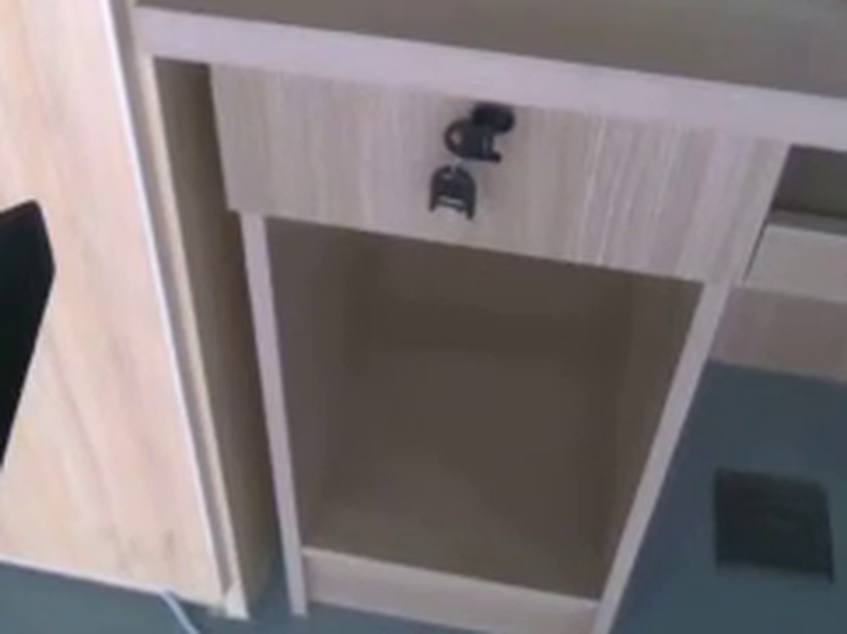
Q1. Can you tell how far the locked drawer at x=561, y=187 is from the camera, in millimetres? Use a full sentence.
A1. The photo places the locked drawer at x=561, y=187 at a depth of 576 mm.

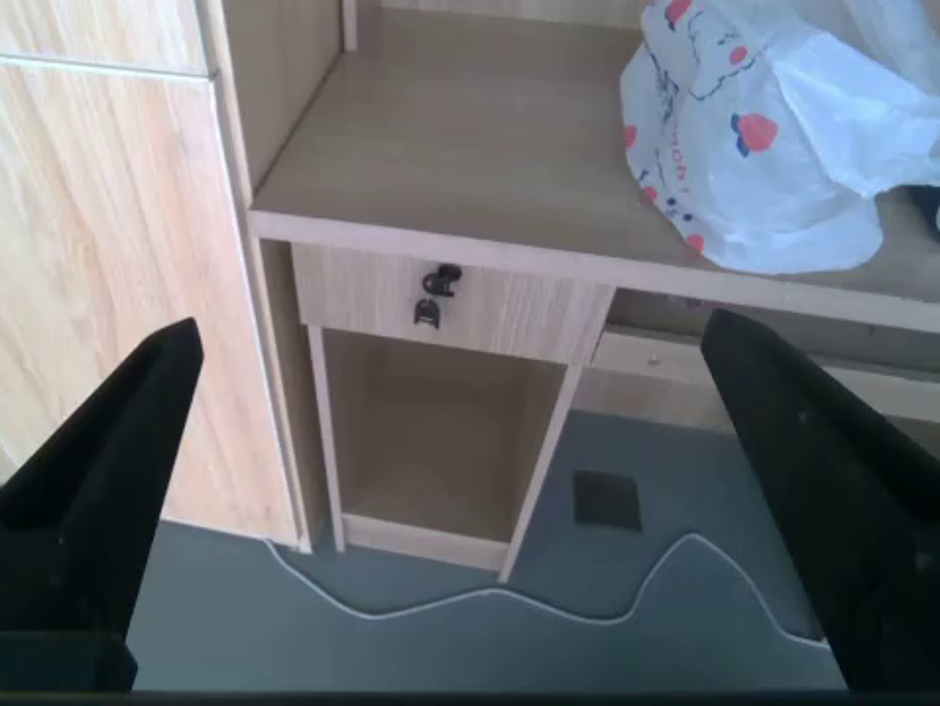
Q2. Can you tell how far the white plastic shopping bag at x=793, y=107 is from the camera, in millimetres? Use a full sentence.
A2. The photo places the white plastic shopping bag at x=793, y=107 at a depth of 390 mm.

